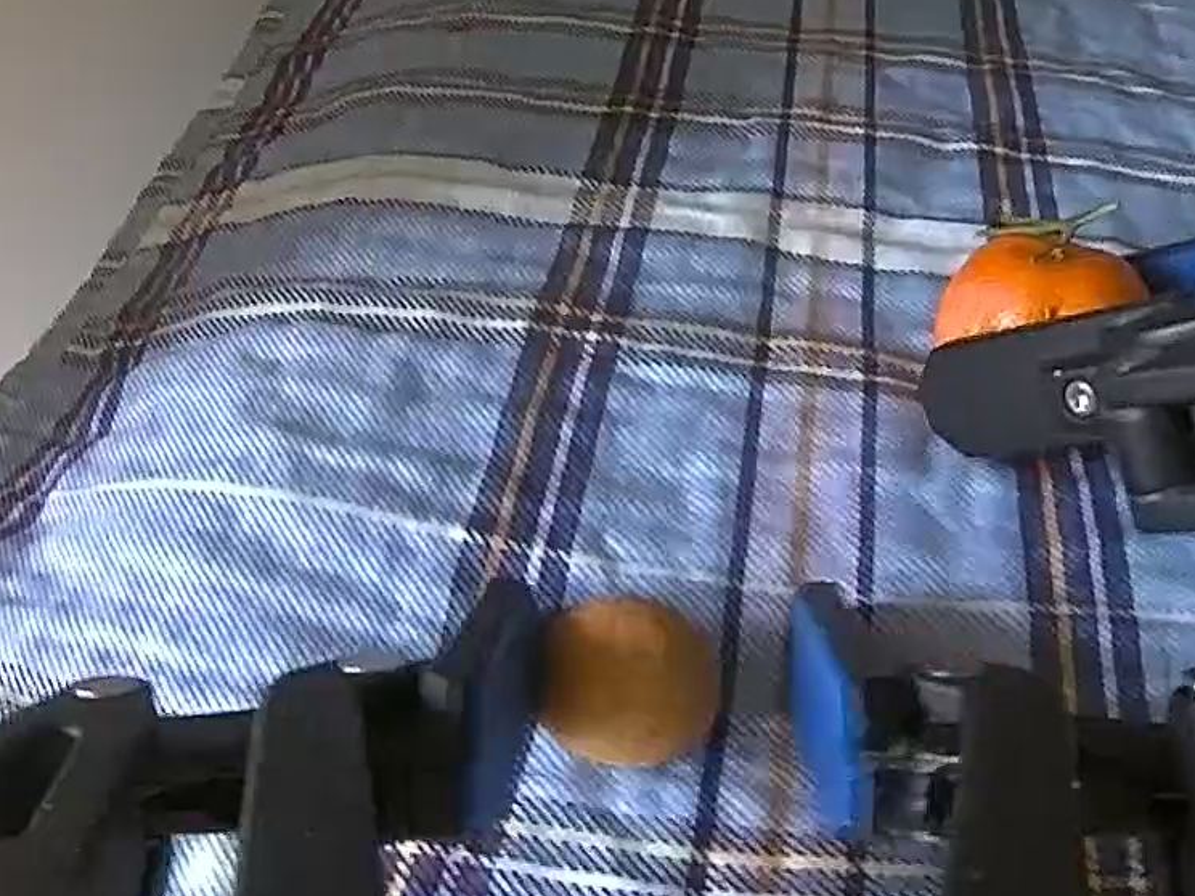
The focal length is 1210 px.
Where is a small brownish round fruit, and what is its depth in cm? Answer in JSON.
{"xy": [627, 668], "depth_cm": 14.3}
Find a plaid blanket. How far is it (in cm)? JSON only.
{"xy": [564, 225], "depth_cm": 24.4}
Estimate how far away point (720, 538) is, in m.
0.183
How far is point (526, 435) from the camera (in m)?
0.199
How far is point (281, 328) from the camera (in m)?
0.220
